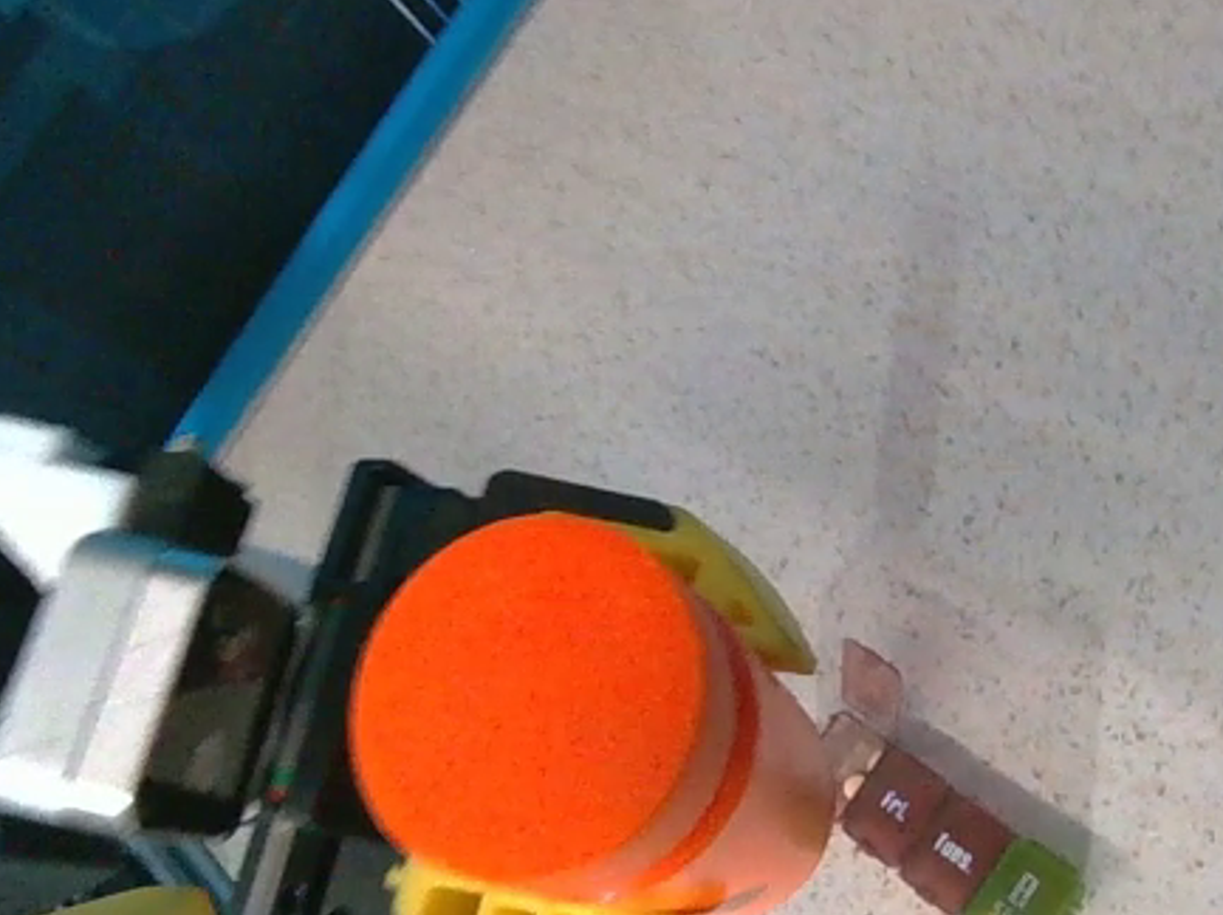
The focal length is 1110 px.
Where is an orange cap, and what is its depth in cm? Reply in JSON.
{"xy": [540, 715], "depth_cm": 14.4}
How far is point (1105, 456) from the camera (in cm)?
45.5
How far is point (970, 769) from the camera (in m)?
0.436
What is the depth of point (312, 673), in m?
0.217
